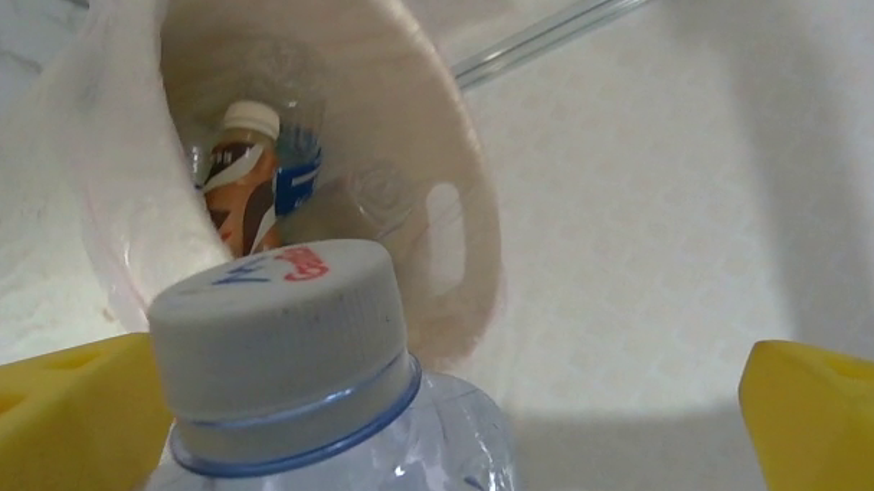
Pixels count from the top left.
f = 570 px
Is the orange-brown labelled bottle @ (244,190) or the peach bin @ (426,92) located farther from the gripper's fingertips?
the peach bin
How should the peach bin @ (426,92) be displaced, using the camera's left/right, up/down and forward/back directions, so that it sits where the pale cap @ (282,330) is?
0.5 cm left, then 9.2 cm down, then 33.8 cm back
